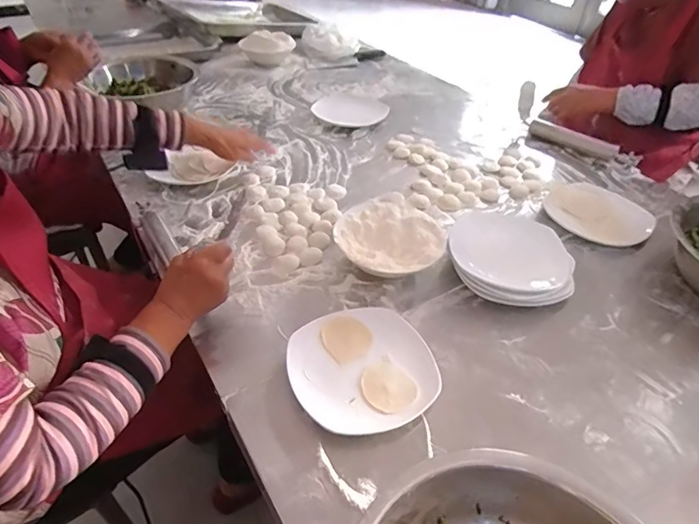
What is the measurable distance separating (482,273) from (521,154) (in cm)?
49.3

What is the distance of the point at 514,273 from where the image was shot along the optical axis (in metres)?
0.671

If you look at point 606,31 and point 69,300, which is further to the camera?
point 606,31

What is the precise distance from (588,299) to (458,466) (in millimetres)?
415

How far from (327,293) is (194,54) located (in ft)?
3.543

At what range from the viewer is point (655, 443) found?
52.7 cm

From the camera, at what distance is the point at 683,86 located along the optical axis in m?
1.007

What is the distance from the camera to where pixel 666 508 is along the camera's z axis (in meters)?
0.475

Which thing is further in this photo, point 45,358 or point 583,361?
point 583,361

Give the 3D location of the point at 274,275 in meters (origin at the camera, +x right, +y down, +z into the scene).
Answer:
(-0.119, 0.023, 0.698)

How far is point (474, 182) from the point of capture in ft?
3.062

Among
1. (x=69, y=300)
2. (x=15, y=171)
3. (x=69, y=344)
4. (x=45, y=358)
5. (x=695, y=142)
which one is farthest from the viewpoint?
(x=695, y=142)

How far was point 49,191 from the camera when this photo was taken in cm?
92.6

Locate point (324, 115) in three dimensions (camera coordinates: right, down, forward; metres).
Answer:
(-0.065, -0.365, 1.129)

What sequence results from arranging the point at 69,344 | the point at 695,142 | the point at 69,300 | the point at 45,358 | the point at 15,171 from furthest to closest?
the point at 695,142 → the point at 15,171 → the point at 69,300 → the point at 69,344 → the point at 45,358

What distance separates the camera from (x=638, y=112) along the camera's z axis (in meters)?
1.038

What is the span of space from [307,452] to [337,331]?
0.551 ft

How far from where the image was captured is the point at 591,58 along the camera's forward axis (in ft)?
4.118

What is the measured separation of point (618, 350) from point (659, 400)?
82mm

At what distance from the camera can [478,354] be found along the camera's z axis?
60.9cm

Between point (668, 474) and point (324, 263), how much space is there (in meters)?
0.516

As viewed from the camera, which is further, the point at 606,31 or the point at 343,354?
the point at 606,31

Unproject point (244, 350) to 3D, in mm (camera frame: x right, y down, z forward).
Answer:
(-143, 119, 588)
